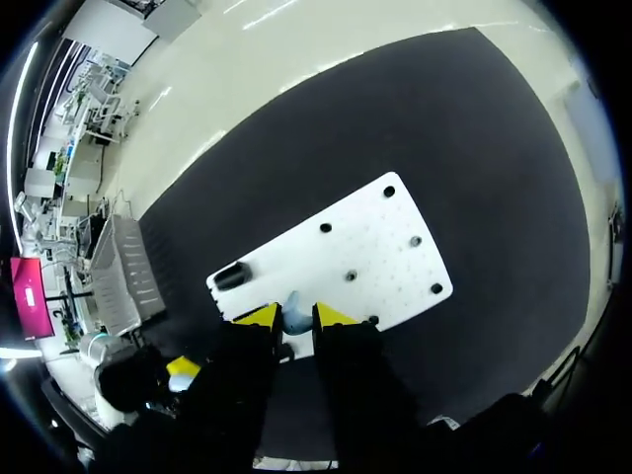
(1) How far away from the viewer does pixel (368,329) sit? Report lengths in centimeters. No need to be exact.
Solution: About 9 cm.
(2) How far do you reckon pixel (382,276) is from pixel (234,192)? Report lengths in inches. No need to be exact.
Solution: About 9 in.
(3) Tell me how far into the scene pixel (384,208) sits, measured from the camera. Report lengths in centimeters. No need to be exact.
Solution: About 21 cm.
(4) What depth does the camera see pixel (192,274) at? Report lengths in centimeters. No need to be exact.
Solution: About 31 cm.
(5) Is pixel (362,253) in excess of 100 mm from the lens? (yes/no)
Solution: Yes.
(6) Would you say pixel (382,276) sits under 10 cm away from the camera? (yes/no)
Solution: No.
